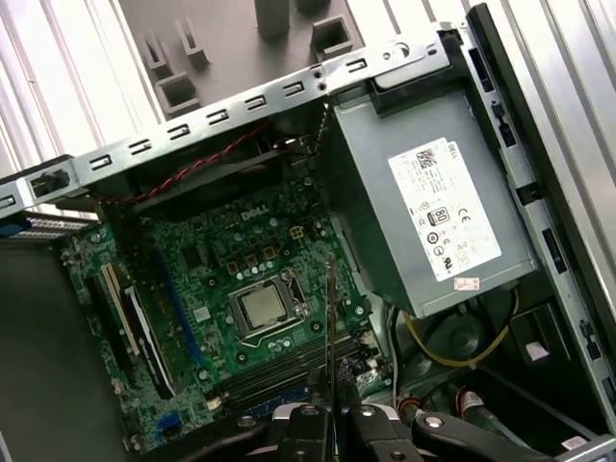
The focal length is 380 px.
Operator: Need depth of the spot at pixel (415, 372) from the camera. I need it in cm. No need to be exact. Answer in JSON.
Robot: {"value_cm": 37}
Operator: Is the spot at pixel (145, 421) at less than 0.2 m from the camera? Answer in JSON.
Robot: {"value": false}
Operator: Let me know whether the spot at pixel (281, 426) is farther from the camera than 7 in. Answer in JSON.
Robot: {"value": false}
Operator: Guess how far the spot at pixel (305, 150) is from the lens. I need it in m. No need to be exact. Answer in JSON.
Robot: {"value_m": 0.33}
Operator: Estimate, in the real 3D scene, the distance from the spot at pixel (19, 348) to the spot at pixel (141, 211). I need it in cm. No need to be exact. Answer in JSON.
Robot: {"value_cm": 15}
